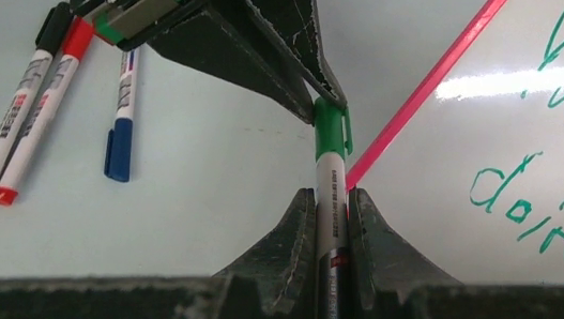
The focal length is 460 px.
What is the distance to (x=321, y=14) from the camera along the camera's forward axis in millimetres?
434

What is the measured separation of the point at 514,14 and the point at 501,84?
0.105ft

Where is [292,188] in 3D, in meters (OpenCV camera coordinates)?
(0.009, 0.022, 0.351)

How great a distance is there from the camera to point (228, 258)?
310 mm

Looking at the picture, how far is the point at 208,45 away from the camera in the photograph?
0.485 ft

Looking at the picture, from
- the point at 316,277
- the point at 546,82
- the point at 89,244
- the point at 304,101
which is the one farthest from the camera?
the point at 89,244

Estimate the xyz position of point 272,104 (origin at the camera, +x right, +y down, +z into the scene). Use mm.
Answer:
(-7, -44, 371)

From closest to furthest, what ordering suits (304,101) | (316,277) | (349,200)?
(316,277) < (349,200) < (304,101)

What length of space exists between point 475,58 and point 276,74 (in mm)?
100

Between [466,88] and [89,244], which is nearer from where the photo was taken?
[466,88]

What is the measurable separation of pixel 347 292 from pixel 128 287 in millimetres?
77

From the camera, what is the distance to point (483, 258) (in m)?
0.24

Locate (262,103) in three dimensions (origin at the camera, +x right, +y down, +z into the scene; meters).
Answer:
(-0.014, -0.044, 0.367)

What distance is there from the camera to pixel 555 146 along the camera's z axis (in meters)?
0.22

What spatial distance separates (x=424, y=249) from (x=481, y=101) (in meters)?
0.08

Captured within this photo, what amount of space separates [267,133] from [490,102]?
18.6 centimetres

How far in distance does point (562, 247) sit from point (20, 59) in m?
0.34

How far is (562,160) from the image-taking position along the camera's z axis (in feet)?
0.71

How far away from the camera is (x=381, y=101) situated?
42.5cm

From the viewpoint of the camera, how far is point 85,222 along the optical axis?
28.4 cm

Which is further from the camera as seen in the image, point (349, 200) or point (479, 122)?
point (479, 122)

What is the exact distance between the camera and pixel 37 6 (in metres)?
0.32

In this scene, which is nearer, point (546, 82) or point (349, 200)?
point (349, 200)
